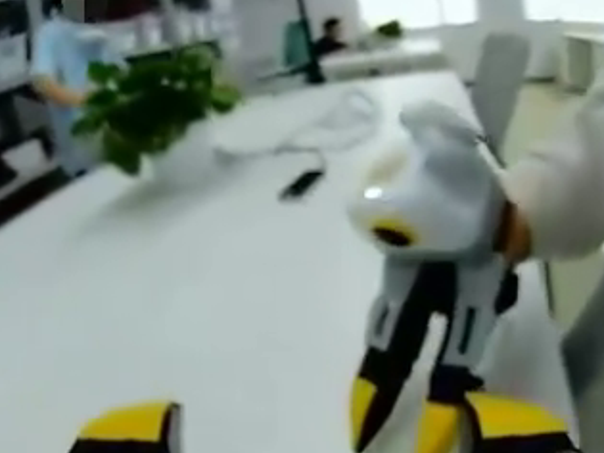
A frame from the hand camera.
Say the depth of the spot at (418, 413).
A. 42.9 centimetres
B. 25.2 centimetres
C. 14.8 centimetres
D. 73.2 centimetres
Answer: B.
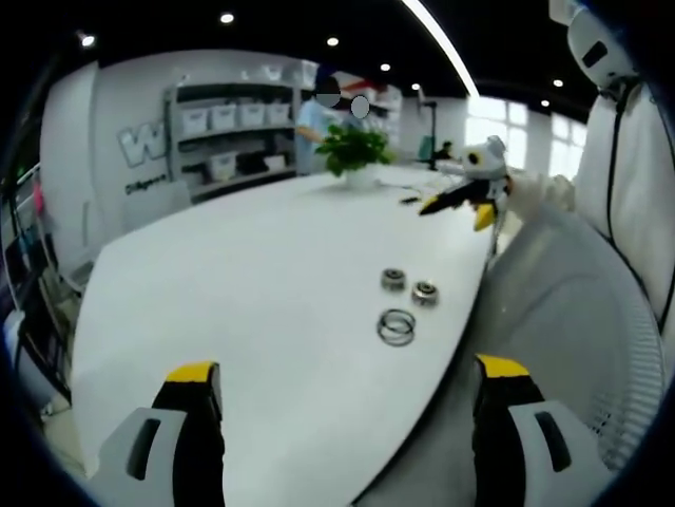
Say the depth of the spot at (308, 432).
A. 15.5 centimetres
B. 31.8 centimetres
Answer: A.
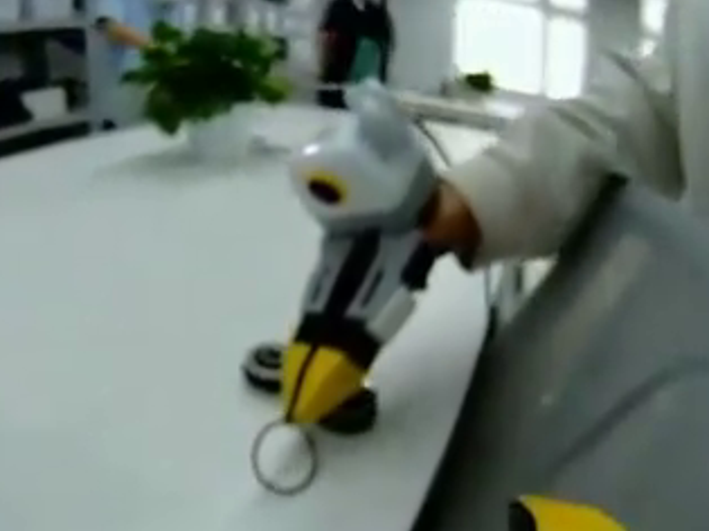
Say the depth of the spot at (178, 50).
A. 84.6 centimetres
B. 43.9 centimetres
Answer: A.
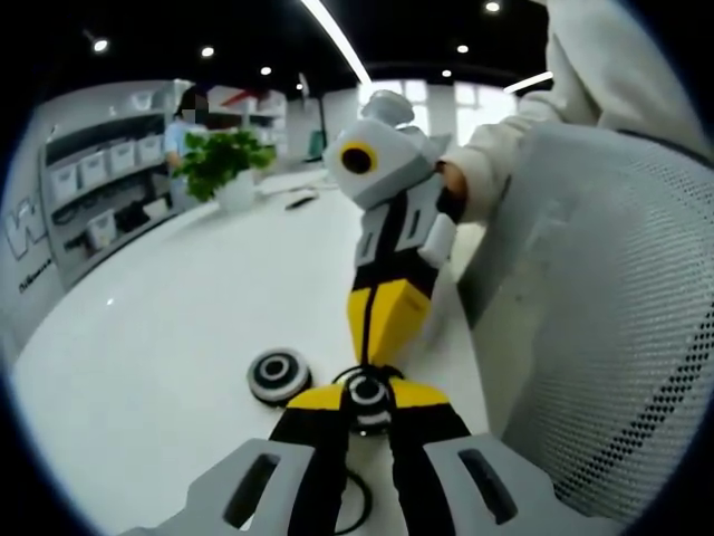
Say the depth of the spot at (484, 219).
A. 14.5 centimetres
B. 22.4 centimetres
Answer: B.
